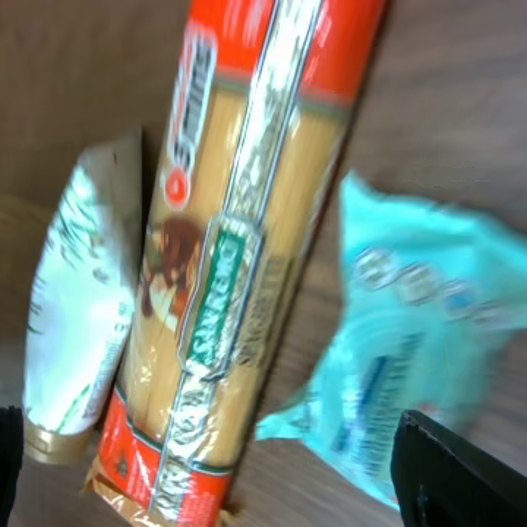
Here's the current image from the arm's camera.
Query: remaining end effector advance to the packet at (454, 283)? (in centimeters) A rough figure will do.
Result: 6 centimeters.
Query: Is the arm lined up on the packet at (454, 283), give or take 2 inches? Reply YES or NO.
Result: NO.
